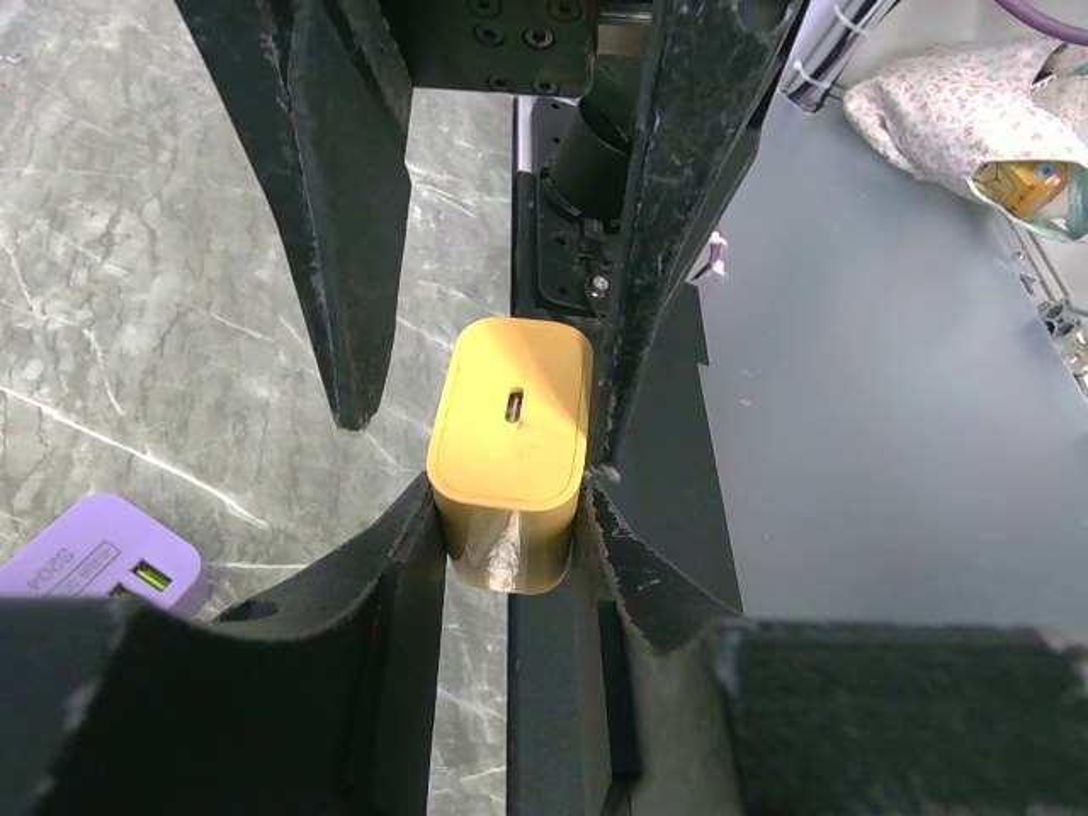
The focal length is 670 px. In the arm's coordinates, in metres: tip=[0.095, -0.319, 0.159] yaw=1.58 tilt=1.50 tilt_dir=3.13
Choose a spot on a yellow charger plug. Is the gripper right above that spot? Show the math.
Yellow charger plug: at (507, 441)
Going straight down, the gripper lands at: (515, 491)
Gap right in the picture ≈ -0.011 m
Gap up in the picture ≈ -0.008 m (as if seen from straight overhead; perspective puts the point's pixel above the landing spot)
Picture right, in the arm's axes = (cos(yaw), sin(yaw)) = (cos(1.58), sin(1.58)) = (-0.009, 1.000)
Picture up, in the arm's axes = (-sin(yaw), cos(yaw)) = (-1.000, -0.009)
Move = gap right × picture right + gap up × picture up = -0.011 × (-0.009, 1.000) + (-0.008) × (-1.000, -0.009) = (0.008, -0.011) m
Goal = tip + move = (0.095, -0.319) + (0.008, -0.011) = (0.103, -0.330) m
Length of the move = √(0.008² + (-0.011)²) = 0.014 m
Lined up (within 0.02 m)? 0.014 < 0.02, so yes
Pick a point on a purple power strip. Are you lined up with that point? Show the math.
Purple power strip: at (104, 551)
Going straight down, the gripper lands at: (515, 491)
Gap right in the picture ≈ -0.109 m
Gap up in the picture ≈ 0.014 m (as if seen from straight overhead; perspective puts the point's pixel below the landing spot)
Picture right, in the arm's axes = (cos(yaw), sin(yaw)) = (cos(1.58), sin(1.58)) = (-0.009, 1.000)
Picture up, in the arm's axes = (-sin(yaw), cos(yaw)) = (-1.000, -0.009)
Move = gap right × picture right + gap up × picture up = -0.109 × (-0.009, 1.000) + 0.014 × (-1.000, -0.009) = (-0.013, -0.109) m
Goal = tip + move = (0.095, -0.319) + (-0.013, -0.109) = (0.082, -0.428) m
Length of the move = √((-0.013)² + (-0.109)²) = 0.110 m
Lined up (within 0.02 m)? 0.110 ≥ 0.02, so no
